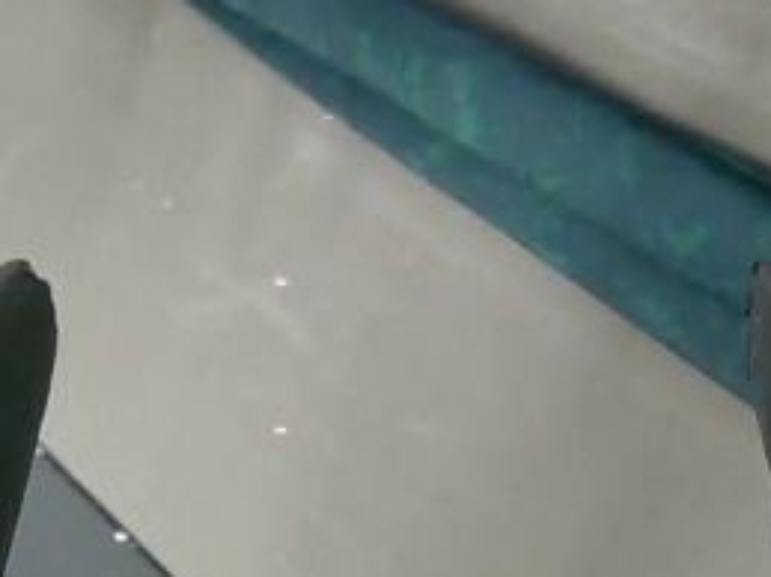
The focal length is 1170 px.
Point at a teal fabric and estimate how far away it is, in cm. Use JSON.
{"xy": [629, 206], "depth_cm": 29.1}
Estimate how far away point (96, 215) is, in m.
0.43
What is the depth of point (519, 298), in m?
0.33
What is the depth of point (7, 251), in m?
0.46
